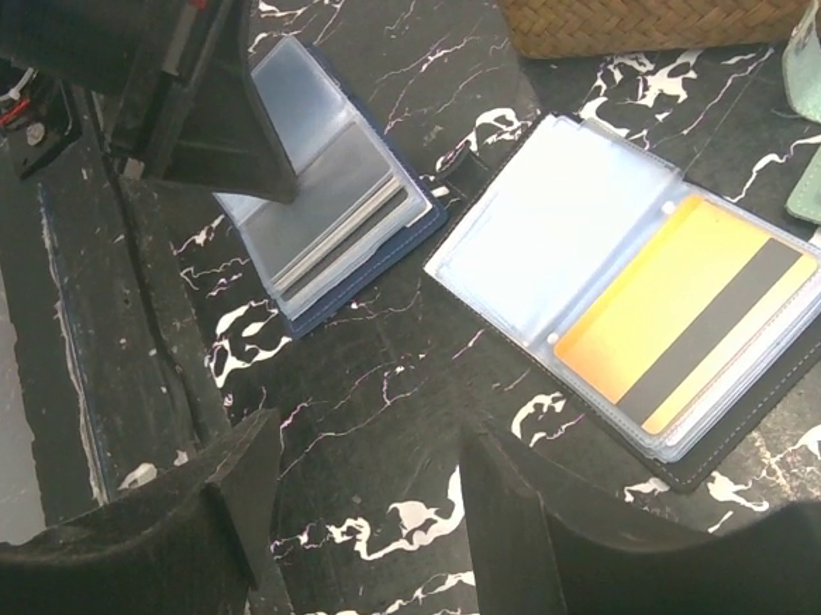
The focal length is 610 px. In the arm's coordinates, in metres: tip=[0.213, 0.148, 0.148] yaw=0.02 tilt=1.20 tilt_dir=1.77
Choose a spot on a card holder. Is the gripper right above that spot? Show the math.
Card holder: pixel (654, 294)
Spot straight below the gripper: (503, 465)
Offset right in the image ≈ 0.070 m
Offset up in the image ≈ 0.063 m
Image right, in the arm's axes = (cos(yaw), sin(yaw)) = (cos(0.02), sin(0.02)) = (1.000, 0.020)
Image up, in the arm's axes = (-sin(yaw), cos(yaw)) = (-0.020, 1.000)
Move = offset right * image right + offset up * image up = 0.070 * (1.000, 0.020) + 0.063 * (-0.020, 1.000) = (0.069, 0.064) m
Target = tip + move = (0.213, 0.148) + (0.069, 0.064) = (0.282, 0.212) m
Length of the move = sqrt(0.069^2 + 0.064^2) = 0.094 m
Lined up (within 0.02 m)? 0.094 >= 0.02, so no
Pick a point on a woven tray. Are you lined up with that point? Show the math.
Woven tray: pixel (559, 27)
Spot straight below the gripper: (503, 465)
Offset right in the image ≈ 0.049 m
Offset up in the image ≈ 0.187 m
Image right, in the arm's axes = (cos(yaw), sin(yaw)) = (cos(0.02), sin(0.02)) = (1.000, 0.020)
Image up, in the arm's axes = (-sin(yaw), cos(yaw)) = (-0.020, 1.000)
Move = offset right * image right + offset up * image up = 0.049 * (1.000, 0.020) + 0.187 * (-0.020, 1.000) = (0.045, 0.188) m
Target = tip + move = (0.213, 0.148) + (0.045, 0.188) = (0.258, 0.336) m
Length of the move = sqrt(0.045^2 + 0.188^2) = 0.193 m
Lined up (within 0.02 m)? 0.193 >= 0.02, so no
